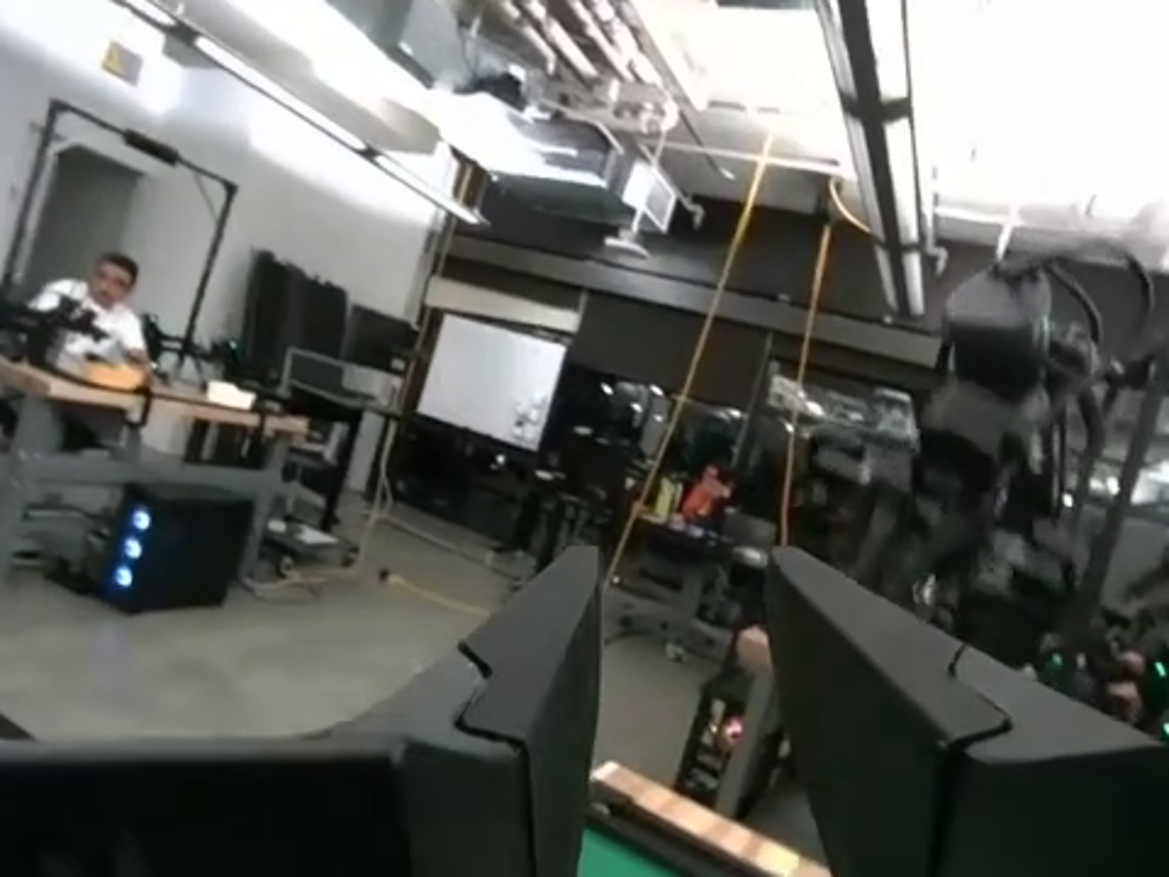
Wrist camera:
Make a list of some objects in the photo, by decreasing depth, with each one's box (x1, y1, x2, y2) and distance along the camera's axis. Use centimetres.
- white projection screen: [416, 314, 567, 451], 583.4 cm
- orange object: [679, 465, 731, 521], 445.6 cm
- black computer tower: [93, 485, 253, 614], 304.9 cm
- orange object: [80, 363, 149, 392], 299.7 cm
- wooden workbench: [592, 763, 830, 877], 96.0 cm

